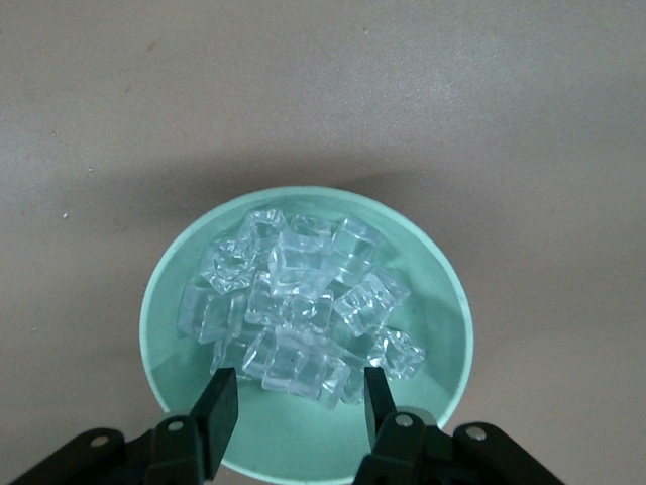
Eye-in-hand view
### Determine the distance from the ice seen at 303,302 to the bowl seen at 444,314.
63 mm.

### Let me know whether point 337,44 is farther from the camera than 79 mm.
Yep.

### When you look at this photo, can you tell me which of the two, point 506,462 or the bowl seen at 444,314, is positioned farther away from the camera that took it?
The bowl seen at 444,314.

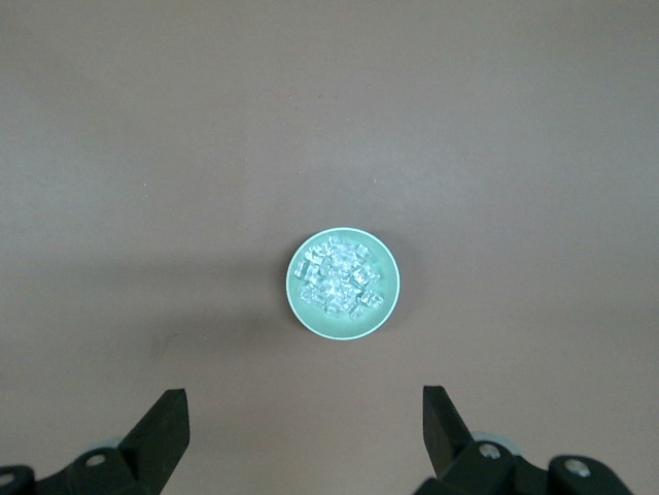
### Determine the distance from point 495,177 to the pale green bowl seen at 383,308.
226 mm.

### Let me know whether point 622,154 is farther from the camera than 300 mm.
Yep.

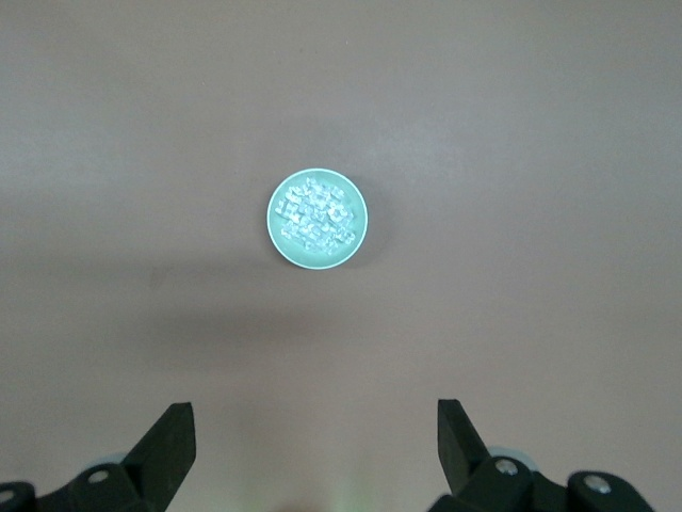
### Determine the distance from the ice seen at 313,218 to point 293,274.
94 mm.

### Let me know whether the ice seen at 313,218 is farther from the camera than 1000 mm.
Nope.

